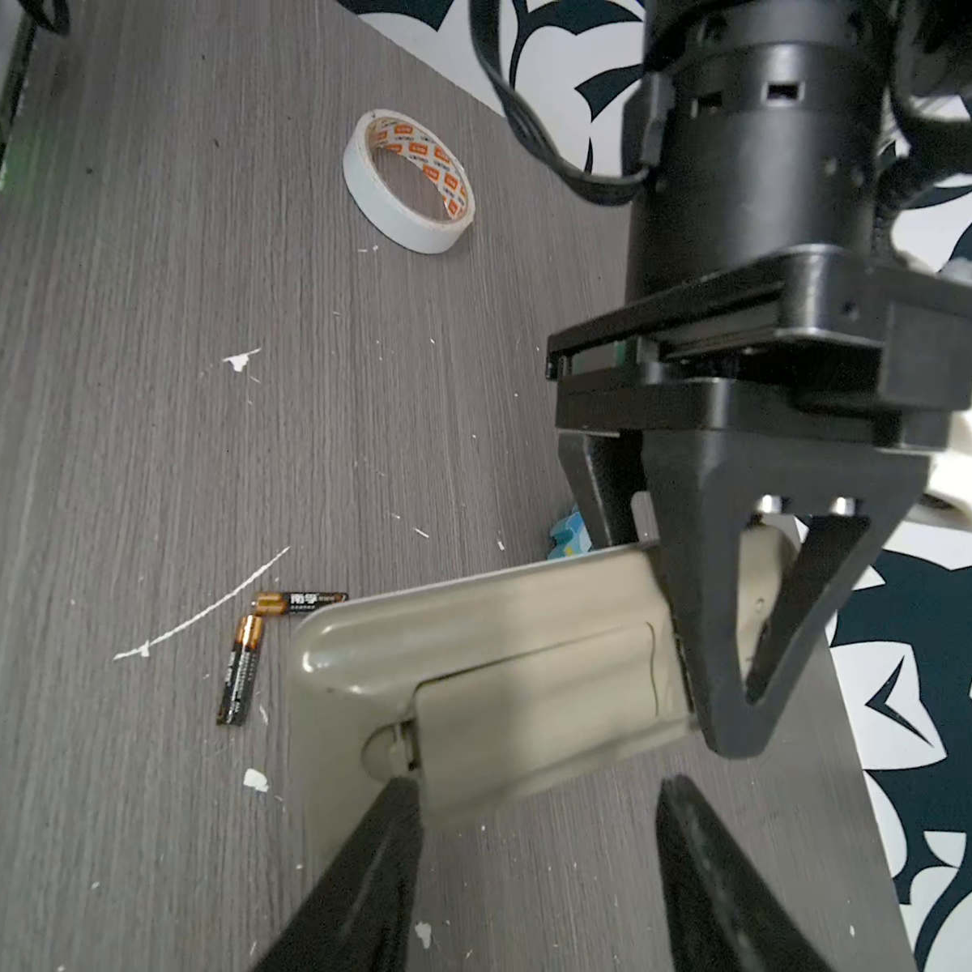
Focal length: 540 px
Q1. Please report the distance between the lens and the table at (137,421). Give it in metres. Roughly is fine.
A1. Approx. 0.25 metres

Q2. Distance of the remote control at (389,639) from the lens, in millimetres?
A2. Approx. 107 millimetres

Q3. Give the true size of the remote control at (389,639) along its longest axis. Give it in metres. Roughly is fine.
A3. Approx. 0.09 metres

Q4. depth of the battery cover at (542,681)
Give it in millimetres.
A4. Approx. 116 millimetres

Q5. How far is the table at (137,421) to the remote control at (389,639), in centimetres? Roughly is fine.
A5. Approx. 22 centimetres

